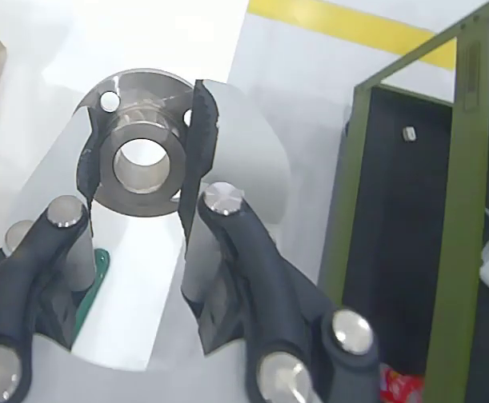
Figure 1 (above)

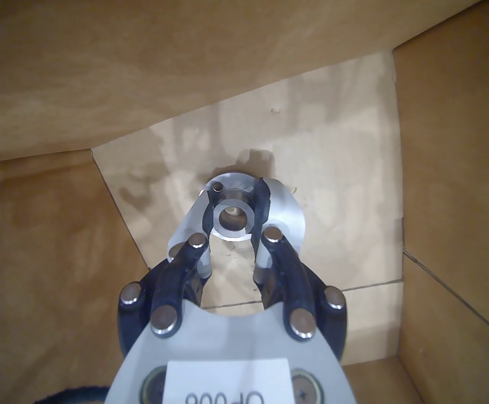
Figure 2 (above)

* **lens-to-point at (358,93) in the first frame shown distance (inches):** 35.7
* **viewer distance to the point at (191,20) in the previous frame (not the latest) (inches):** 13.5
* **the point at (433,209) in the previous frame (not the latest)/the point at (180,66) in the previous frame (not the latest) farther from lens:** point at (433,209) in the previous frame (not the latest)
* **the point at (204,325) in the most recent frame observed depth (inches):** 2.3
